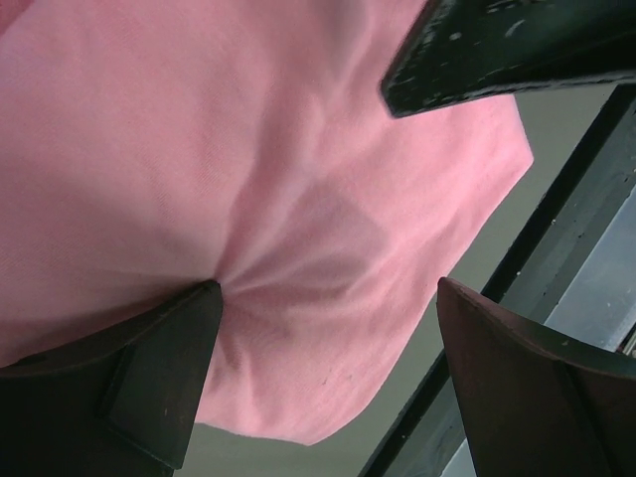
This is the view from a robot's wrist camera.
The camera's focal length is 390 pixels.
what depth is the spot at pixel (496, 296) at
0.331 metres, roughly.
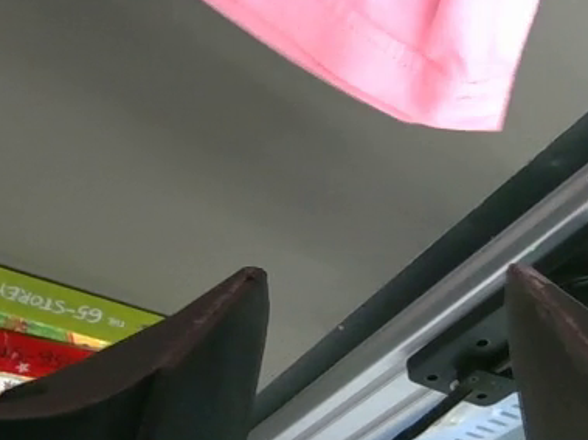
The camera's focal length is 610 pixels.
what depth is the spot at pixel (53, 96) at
0.224 metres, roughly.
